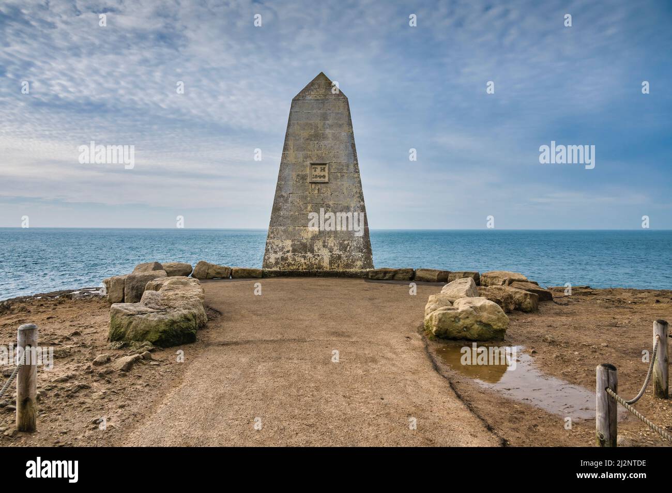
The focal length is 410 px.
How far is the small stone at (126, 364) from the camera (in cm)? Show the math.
Edges: (119, 371), (137, 353)
True size ≈ 33.1 cm
Size in pixels = √((137 − 119)² + (371 − 353)²) = 25 px
Distance from the camera = focal length × true size ÷ size in pixels = 410 × 33.1 ÷ 25 = 542.8 cm
